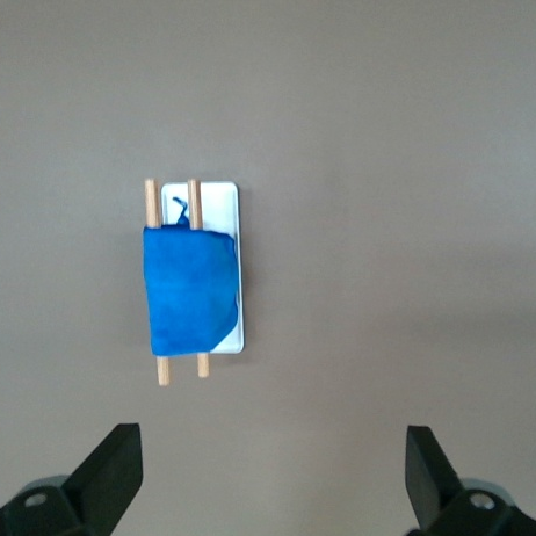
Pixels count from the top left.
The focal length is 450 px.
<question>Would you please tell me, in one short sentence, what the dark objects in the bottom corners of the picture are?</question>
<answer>They appear to be the black fingers of a gripper.</answer>
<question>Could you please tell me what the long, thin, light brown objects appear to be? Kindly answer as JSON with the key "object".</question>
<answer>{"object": "wooden sticks"}</answer>
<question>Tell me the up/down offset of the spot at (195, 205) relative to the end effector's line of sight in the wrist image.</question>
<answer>Up: 12.1 centimeters</answer>
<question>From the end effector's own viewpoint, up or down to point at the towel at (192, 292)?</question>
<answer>Up</answer>
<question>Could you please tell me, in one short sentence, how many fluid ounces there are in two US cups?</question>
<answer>There are 16 US fluid ounces in two US cups.</answer>
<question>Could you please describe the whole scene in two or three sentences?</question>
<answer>A piece of blue fabric lies across two wooden sticks, next to a white rectangular object that it partly covers. They rest on a plain greyish-beige surface that is otherwise empty. Two black gripper fingers reach in from the bottom corners.</answer>
